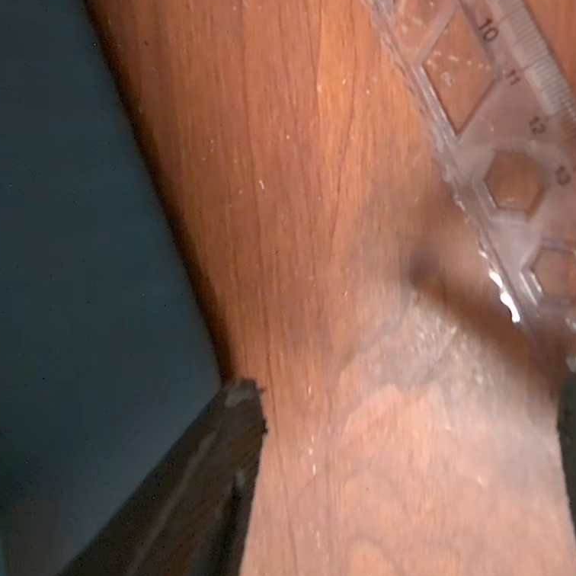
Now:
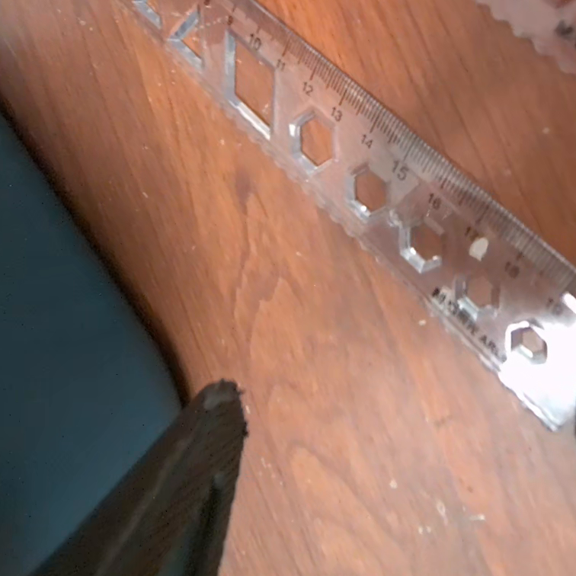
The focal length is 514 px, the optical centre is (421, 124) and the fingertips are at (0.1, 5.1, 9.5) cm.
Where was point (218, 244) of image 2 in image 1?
[352, 296]
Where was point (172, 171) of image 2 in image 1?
[317, 183]
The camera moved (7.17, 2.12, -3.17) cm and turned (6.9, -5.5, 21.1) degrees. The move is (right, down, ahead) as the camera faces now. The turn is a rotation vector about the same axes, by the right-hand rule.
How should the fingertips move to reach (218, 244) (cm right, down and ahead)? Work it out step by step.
In image 1: (352, 296)
Lens distortion: small
With the camera's turn undone = (352, 296) rotated by (-6.9, 5.5, -21.1) degrees = (480, 371)
Shift in x = 480 - 218 = 262 px
Pixels from centre = 480 - 421 = 59 px
Depth = (focal length * move right - pixels from centre * move ahead) / shift = (514 * 7.17 - 59 * (-3.17)) / 262 = (3685.38 - (-187.03)) / 262 = 3872.41 / 262 = 14.8 cm
Right of the camera ≈ -5.9 cm
Down from the camera ≈ 3.2 cm
Offset = (right, down, depth) - fingertips = (-5.9, 3.2, 14.8) - (0.1, 5.1, 9.5) = (-6.0, -1.9, 5.3) cm
Would closing now pinch that exact spot? no
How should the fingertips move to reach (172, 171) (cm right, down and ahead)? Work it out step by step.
In image 1: (317, 183)
Lens distortion: small
With the camera's turn undone = (317, 183) rotated by (-6.9, 5.5, -21.1) degrees = (404, 270)
Shift in x = 404 - 172 = 232 px
Pixels from centre = 404 - 421 = -17 px
Depth = (focal length * move right - pixels from centre * move ahead) / shift = (514 * 7.17 - (-17) * (-3.17)) / 232 = (3685.38 - 53.89) / 232 = 3631.49 / 232 = 15.7 cm
Right of the camera = (x - centre x) * depth / focal length = (172 - 421) * 15.7 / 514 = -7.6 cm
Down from the camera = (y - centre y) * depth / focal length = (171 - 124) * 15.7 / 514 = 1.4 cm
Offset = (right, down, depth) - fingertips = (-7.6, 1.4, 15.7) - (0.1, 5.1, 9.5) = (-7.7, -3.7, 6.2) cm
Would closing now pinch that exact spot? no
